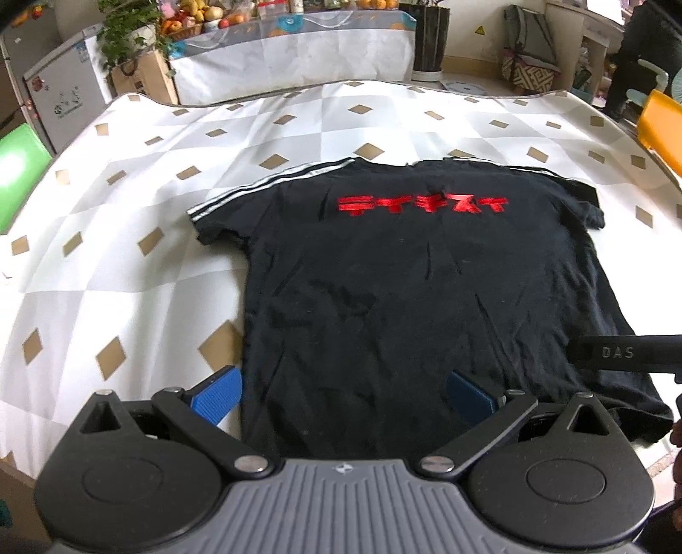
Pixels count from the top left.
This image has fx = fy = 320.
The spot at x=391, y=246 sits 33.2 cm from the camera.
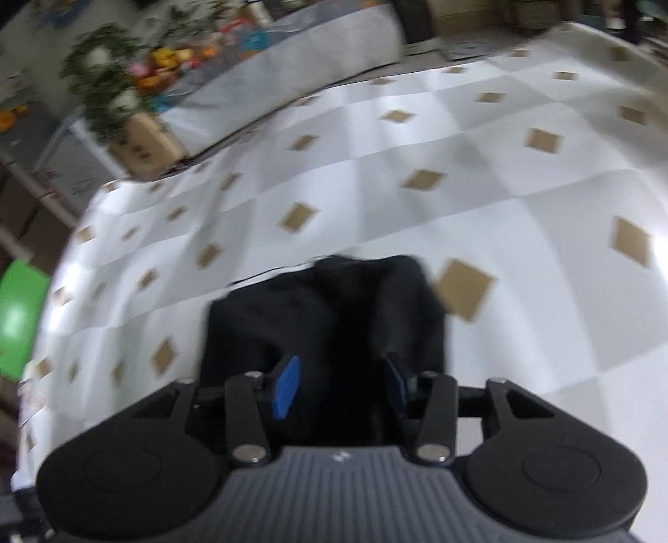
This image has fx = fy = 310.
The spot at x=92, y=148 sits 113.8 cm from the camera.
